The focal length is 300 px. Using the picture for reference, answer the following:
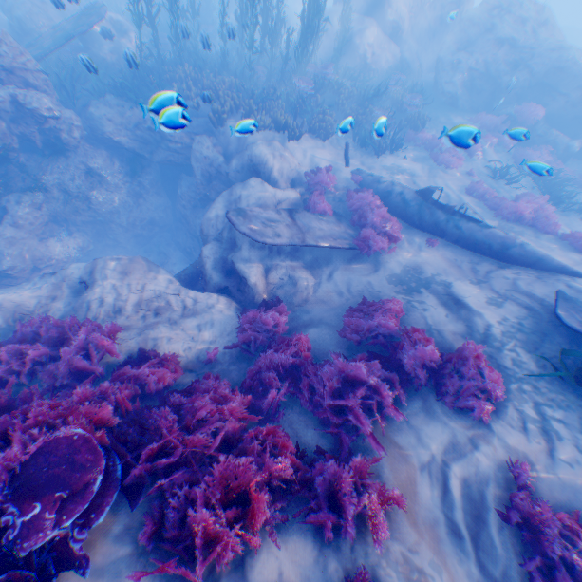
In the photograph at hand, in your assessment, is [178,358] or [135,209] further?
[135,209]

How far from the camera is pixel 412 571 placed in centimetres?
357

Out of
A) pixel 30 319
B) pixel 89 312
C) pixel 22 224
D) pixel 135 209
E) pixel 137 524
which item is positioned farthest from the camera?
pixel 135 209

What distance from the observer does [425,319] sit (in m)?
6.78

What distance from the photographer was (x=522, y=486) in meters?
4.22

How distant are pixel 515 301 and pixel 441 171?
9253mm

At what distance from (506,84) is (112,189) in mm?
19532

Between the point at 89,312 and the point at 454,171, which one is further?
the point at 454,171

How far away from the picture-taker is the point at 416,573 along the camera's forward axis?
3.55 meters

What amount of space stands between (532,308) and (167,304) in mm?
8577

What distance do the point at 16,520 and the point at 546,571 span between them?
5.75 meters

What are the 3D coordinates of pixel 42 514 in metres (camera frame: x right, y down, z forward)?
(-2.47, 2.22, 3.01)

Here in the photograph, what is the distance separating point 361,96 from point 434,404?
15941 mm

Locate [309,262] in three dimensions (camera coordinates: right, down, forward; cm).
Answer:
(58, -86, 928)

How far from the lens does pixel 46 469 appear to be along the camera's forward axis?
126 inches

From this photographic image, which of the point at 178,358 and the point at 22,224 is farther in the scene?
the point at 22,224

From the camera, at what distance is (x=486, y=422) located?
4834 millimetres

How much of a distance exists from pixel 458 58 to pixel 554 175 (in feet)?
30.0

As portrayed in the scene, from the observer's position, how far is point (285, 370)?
594 cm

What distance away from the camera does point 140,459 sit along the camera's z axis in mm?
3988

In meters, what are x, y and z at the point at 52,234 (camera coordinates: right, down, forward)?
(-9.96, -2.33, 12.73)

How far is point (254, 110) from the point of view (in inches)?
500

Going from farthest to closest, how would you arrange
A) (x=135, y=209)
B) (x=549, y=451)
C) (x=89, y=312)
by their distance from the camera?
1. (x=135, y=209)
2. (x=89, y=312)
3. (x=549, y=451)
